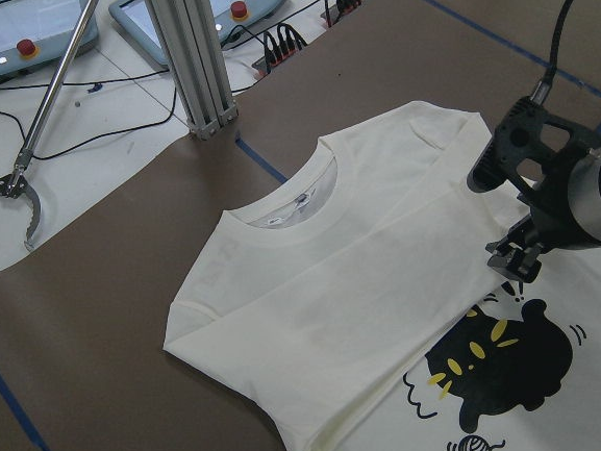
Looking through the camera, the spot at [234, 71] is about eight hundred seventy-three millimetres away.
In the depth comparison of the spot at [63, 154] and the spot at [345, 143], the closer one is the spot at [345, 143].
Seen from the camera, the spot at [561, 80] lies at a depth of six hundred eighty-seven millimetres.
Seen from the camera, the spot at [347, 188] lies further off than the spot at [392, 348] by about one hundred five millimetres.
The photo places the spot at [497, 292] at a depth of five hundred thirty-nine millimetres.
